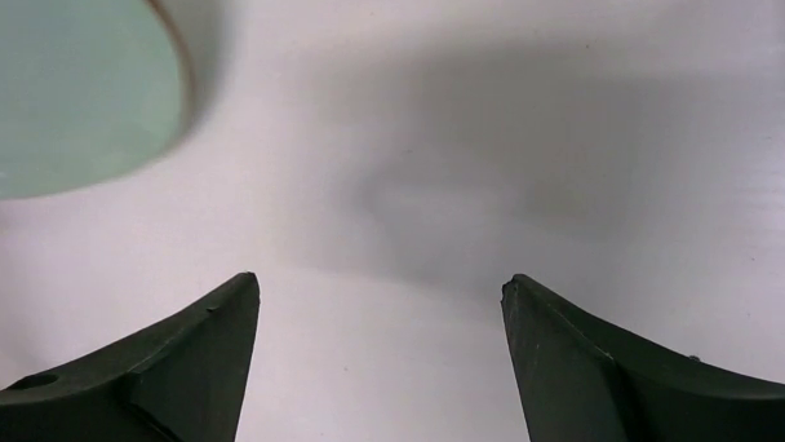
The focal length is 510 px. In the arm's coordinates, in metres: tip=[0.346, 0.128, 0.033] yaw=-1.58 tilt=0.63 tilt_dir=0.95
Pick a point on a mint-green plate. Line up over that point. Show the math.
Mint-green plate: pixel (93, 48)
Spot straight below the gripper: (445, 216)
Offset right in the image ≈ -0.178 m
Offset up in the image ≈ 0.043 m
Image right, in the arm's axes = (cos(yaw), sin(yaw)) = (cos(-1.58), sin(-1.58)) = (-0.009, -1.000)
Image up, in the arm's axes = (-sin(yaw), cos(yaw)) = (1.000, -0.009)
Move = offset right × image right + offset up × image up = -0.178 × (-0.009, -1.000) + 0.043 × (1.000, -0.009) = (0.045, 0.178) m
Target = tip + move = (0.346, 0.128) + (0.045, 0.178) = (0.391, 0.306) m
Distance to move = √(0.045² + 0.178²) = 0.184 m
Already lined up (within 0.02 m)? 0.184 ≥ 0.02, so no
